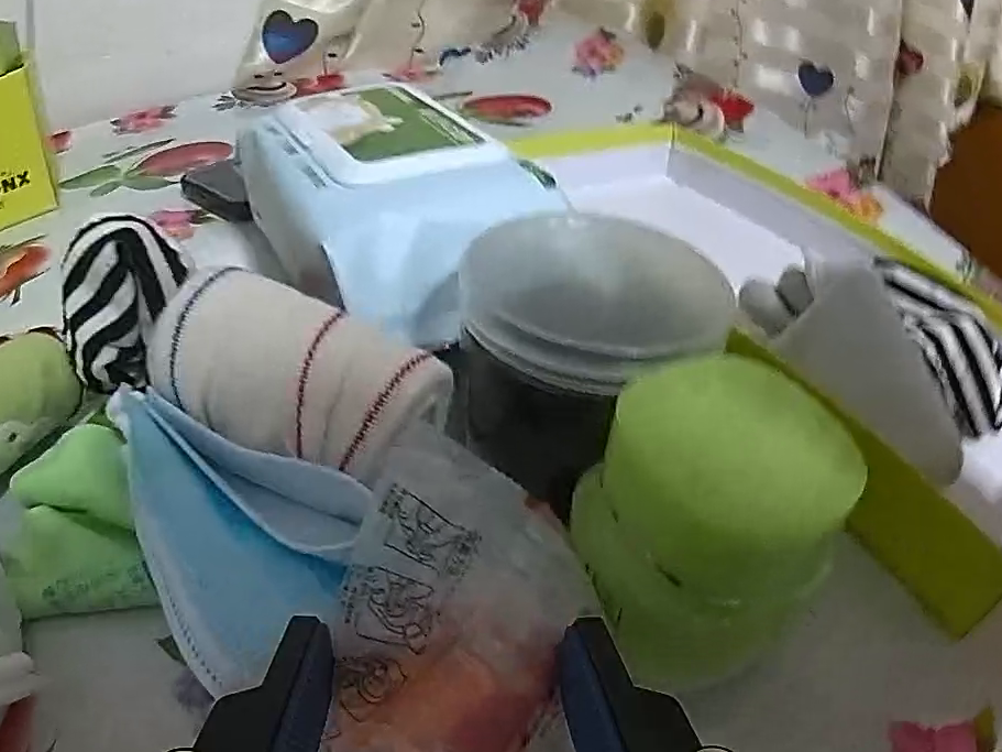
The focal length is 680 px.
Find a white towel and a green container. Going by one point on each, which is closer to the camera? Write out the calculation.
White towel: at (276, 369), depth ≈ 15.2 cm
Green container: at (673, 638), depth ≈ 12.3 cm
Comparison: 12.3 < 15.2
Answer: green container
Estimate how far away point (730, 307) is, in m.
0.15
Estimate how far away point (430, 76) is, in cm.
54.5
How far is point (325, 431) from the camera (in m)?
0.15
